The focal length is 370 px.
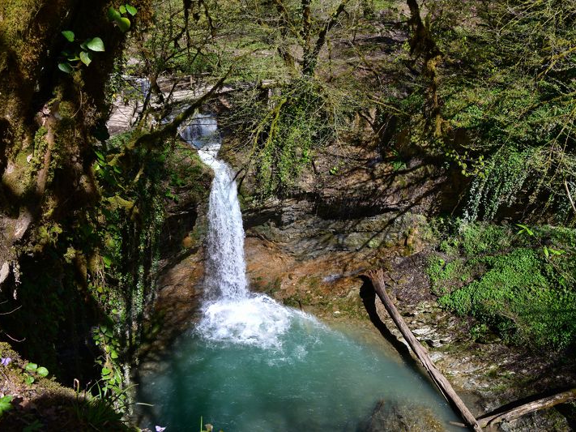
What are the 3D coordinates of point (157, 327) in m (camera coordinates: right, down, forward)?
(-2.42, 2.06, 6.88)

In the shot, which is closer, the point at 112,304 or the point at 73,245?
the point at 73,245

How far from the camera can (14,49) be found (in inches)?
80.9

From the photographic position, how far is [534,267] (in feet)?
22.0

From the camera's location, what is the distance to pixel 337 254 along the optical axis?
7.89 meters

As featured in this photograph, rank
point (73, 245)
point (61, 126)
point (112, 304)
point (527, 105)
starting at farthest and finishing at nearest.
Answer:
point (527, 105) → point (112, 304) → point (73, 245) → point (61, 126)

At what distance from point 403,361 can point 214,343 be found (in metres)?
3.36

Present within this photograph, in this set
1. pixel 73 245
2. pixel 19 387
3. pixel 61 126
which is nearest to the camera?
pixel 19 387

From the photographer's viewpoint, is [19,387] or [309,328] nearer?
[19,387]

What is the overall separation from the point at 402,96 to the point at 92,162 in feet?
22.0

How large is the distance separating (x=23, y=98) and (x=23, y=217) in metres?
0.74

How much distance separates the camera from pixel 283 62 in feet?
23.3

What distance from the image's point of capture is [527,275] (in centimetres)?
663

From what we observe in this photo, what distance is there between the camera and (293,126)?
276 inches

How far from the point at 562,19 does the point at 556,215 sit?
3.31m

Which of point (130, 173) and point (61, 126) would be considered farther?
point (130, 173)

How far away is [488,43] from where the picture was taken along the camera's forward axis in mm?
7689

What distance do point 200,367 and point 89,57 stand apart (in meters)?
5.36

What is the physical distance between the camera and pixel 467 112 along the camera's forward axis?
7.22 meters

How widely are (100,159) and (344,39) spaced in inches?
236

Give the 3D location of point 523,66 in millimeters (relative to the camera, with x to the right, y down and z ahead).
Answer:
(4496, -2846, 7212)

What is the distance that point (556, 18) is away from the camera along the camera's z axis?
6274 mm

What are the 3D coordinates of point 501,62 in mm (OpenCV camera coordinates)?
(4447, -3187, 7856)
